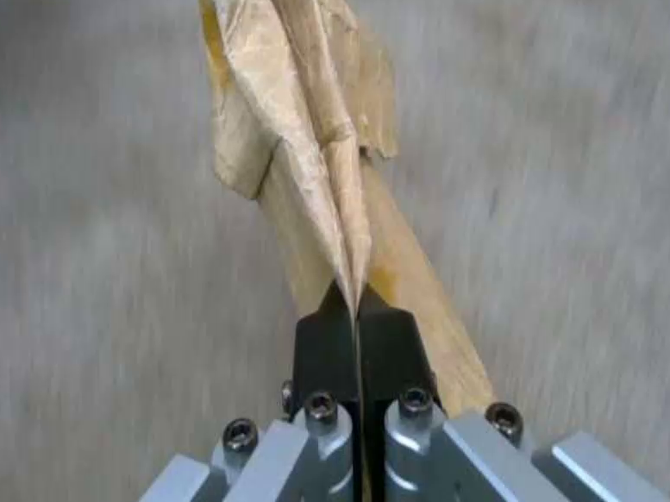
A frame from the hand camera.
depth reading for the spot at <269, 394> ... 218 mm.
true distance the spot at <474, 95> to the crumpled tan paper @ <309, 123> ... 302 mm.
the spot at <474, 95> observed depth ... 389 mm.
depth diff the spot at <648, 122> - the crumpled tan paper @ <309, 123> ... 255 mm.
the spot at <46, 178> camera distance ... 294 mm.
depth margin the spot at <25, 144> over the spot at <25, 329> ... 85 mm.
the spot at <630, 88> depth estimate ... 414 mm.
